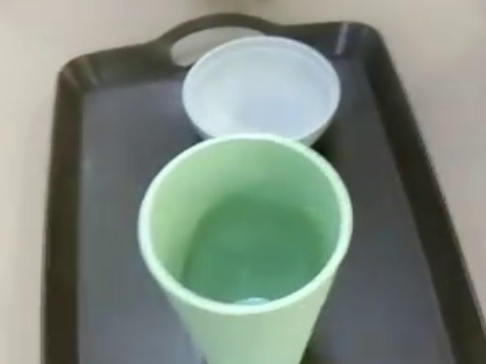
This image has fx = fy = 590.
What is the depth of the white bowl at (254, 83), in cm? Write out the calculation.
Actual size ~ 11.7 cm
Opposite edges: (184, 83), (340, 93)
Size in pixels = sqrt((340 - 184)**2 + (93 - 83)**2) = 156 px
Distance from the camera = focal length * actual size / size in pixels = 590 * 11.7 / 156 = 44.2 cm
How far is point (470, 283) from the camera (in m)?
0.381
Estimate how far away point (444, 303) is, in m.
0.397
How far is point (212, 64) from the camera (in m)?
0.440
